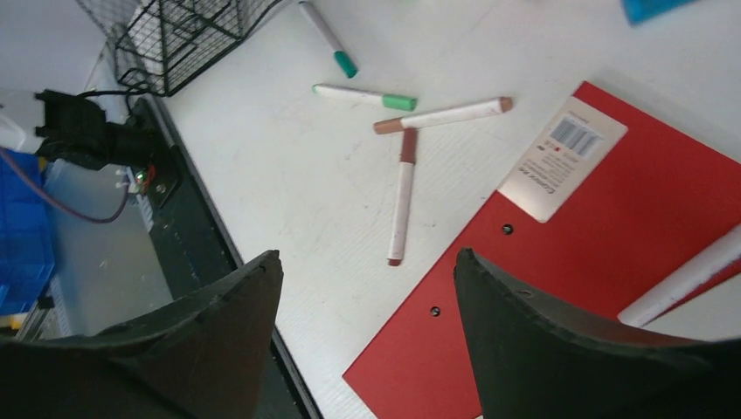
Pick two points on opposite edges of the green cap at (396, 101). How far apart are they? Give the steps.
True span ≈ 3.1 cm
Opposite edges: (383, 99), (415, 105)
Apparent span = √((415 − 383)² + (105 − 99)²) = 33 px
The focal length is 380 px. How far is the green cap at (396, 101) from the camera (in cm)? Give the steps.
Depth = focal length × true span / apparent span = 380 × 3.1 / 33 = 35.7 cm
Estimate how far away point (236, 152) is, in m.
0.474
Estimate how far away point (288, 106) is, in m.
0.428
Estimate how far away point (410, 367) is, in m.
0.306
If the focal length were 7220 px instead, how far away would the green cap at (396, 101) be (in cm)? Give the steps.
Depth = focal length × true span / apparent span = 7220 × 3.1 / 33 = 678.2 cm
